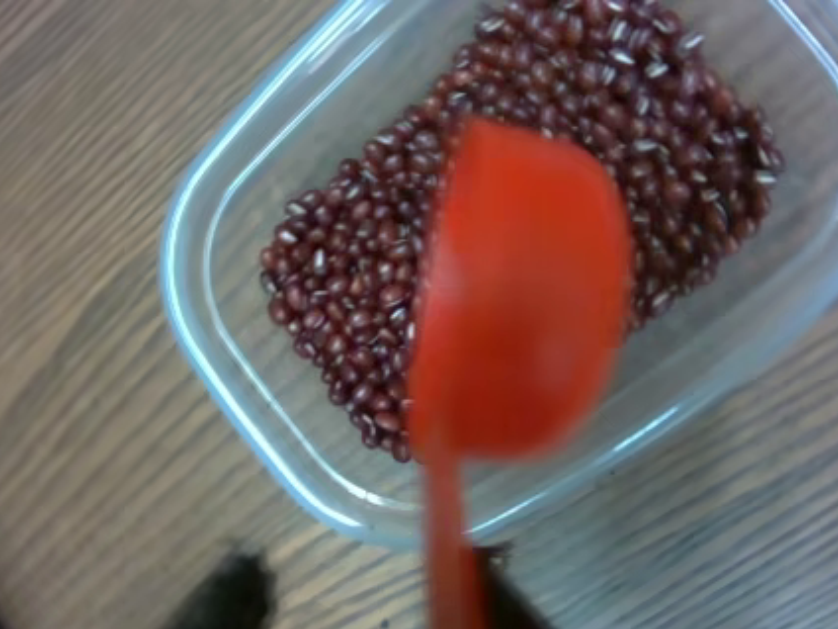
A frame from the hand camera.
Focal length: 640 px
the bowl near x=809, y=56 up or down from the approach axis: Up
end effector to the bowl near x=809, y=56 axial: 5.4 in
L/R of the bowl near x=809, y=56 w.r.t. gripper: Right
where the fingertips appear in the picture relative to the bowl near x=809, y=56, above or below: Below
